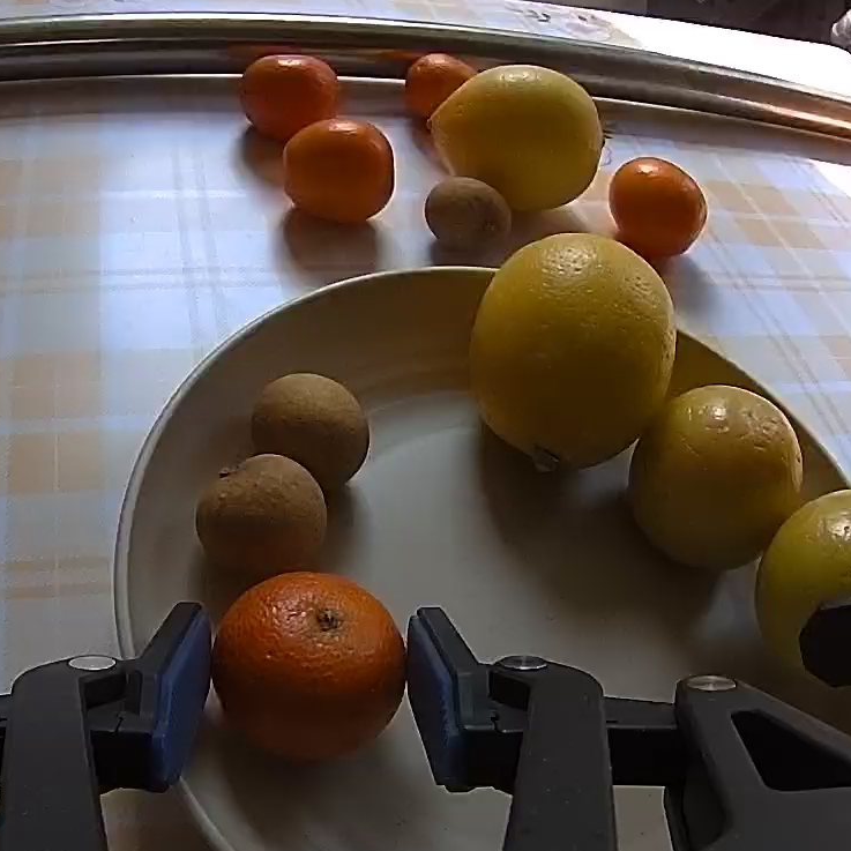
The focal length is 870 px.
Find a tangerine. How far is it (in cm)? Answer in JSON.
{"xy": [310, 665], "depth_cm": 13.8}
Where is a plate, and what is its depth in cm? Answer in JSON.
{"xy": [413, 345], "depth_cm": 23.5}
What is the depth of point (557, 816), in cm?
6.9
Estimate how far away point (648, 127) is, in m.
0.386
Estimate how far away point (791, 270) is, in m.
0.322
